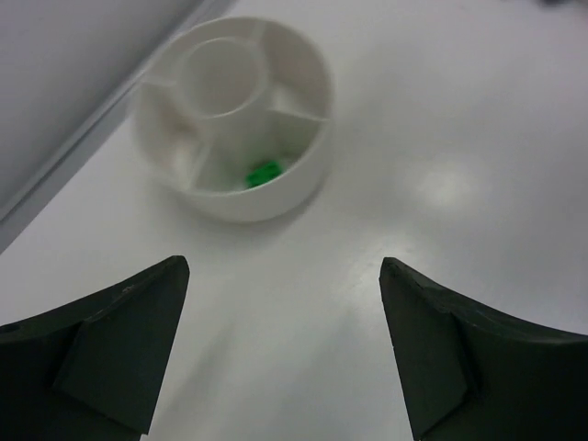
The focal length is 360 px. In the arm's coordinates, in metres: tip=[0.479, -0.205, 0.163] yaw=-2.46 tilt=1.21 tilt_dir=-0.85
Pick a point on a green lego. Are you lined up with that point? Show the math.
Green lego: at (270, 170)
Spot straight below the gripper: (314, 305)
Error right in the image ≈ -0.029 m
Error up in the image ≈ 0.105 m
Image right, in the arm's axes = (cos(yaw), sin(yaw)) = (cos(-2.46), sin(-2.46)) = (-0.777, -0.630)
Image up, in the arm's axes = (-sin(yaw), cos(yaw)) = (0.630, -0.777)
Move = error right × image right + error up × image up = -0.029 × (-0.777, -0.630) + 0.105 × (0.630, -0.777) = (0.089, -0.063) m
Target = tip + move = (0.479, -0.205) + (0.089, -0.063) = (0.568, -0.268) m
Length of the move = √(0.089² + (-0.063)²) = 0.109 m
Lined up (within 0.02 m)? 0.109 ≥ 0.02, so no
